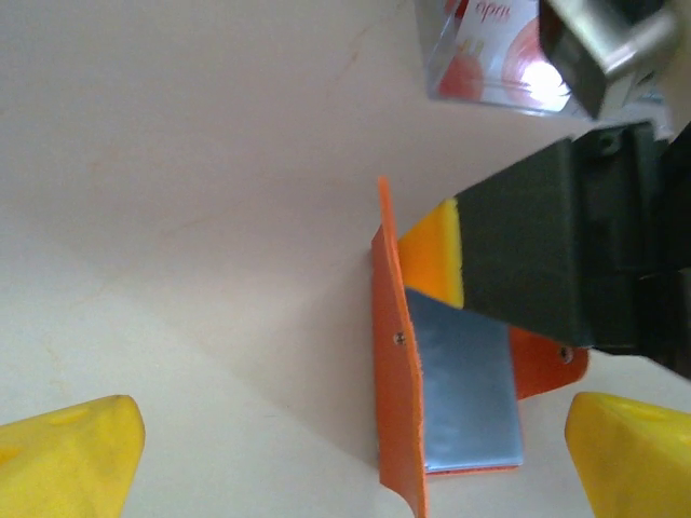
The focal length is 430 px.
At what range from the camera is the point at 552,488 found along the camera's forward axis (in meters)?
0.198

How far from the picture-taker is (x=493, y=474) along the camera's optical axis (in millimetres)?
193

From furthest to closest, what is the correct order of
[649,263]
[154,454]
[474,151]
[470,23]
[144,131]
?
[474,151] → [470,23] → [144,131] → [154,454] → [649,263]

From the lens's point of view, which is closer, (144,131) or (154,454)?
(154,454)

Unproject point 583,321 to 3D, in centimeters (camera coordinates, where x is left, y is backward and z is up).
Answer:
(-6.5, -11.5, -1.7)

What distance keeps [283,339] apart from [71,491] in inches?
4.46

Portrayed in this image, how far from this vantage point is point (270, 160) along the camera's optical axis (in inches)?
8.09

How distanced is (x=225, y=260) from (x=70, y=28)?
13.3 centimetres

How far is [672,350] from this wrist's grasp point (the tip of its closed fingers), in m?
0.074

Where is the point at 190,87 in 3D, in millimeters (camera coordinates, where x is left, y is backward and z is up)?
(75, -205, 83)

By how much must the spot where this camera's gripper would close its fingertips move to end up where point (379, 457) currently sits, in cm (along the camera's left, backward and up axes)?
(-1.3, -8.6, -4.9)

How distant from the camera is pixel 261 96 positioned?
0.214m

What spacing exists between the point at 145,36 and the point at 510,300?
0.680ft

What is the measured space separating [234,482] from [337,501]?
1.66 inches

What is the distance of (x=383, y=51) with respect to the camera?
0.243 metres

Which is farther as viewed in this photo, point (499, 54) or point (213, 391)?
point (499, 54)

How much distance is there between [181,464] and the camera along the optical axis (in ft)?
0.528

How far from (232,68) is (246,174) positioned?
5.9 cm

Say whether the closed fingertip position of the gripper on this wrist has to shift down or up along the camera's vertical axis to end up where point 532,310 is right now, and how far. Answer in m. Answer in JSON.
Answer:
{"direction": "up", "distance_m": 0.020}

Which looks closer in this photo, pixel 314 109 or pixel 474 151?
pixel 314 109

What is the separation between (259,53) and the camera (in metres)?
0.221

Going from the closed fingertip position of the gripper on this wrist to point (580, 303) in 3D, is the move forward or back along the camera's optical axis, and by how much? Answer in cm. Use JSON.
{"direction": "forward", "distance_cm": 2.2}

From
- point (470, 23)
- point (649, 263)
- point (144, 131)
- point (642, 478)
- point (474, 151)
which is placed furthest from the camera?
point (474, 151)

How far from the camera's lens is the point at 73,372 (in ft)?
0.524

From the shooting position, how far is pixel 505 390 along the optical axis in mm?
198

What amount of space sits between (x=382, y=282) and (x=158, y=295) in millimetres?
93

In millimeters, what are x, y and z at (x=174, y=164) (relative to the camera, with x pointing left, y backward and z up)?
(78, -192, 43)
